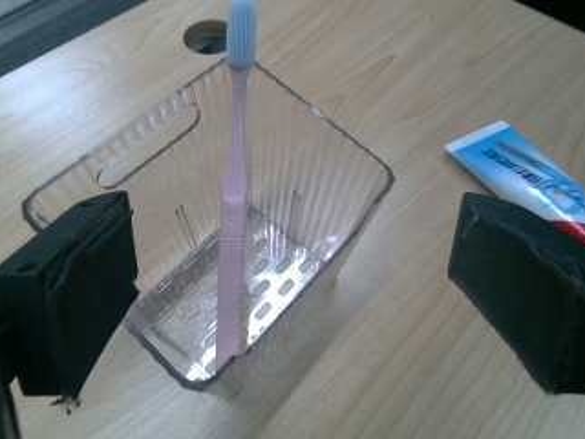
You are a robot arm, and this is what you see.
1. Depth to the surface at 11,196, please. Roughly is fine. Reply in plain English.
0.26 meters.
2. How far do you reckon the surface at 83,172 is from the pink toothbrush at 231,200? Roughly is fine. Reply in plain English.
That's roughly 0.06 meters.
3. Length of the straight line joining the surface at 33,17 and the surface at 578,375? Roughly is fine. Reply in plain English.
approx 1.67 meters
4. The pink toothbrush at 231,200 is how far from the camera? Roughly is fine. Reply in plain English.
About 0.18 meters.
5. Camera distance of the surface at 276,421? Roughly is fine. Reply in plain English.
I'd estimate 0.21 meters.
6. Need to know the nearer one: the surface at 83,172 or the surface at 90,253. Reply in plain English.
Looks like the surface at 90,253.
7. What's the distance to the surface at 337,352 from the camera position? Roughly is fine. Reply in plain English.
The camera is 0.23 meters from the surface at 337,352.
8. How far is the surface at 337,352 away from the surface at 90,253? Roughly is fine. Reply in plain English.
Close to 0.18 meters.
